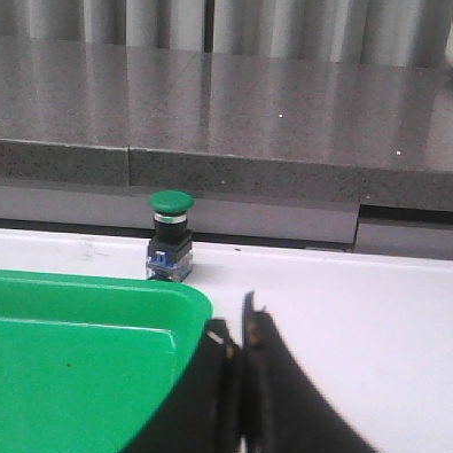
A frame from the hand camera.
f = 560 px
Query: How far is the green button from the fingertips along the camera's axes (x right, y down, z forward)? Express x, y, z in mm as the signed offset from the fingertips to it.
Result: -47, -35, 350
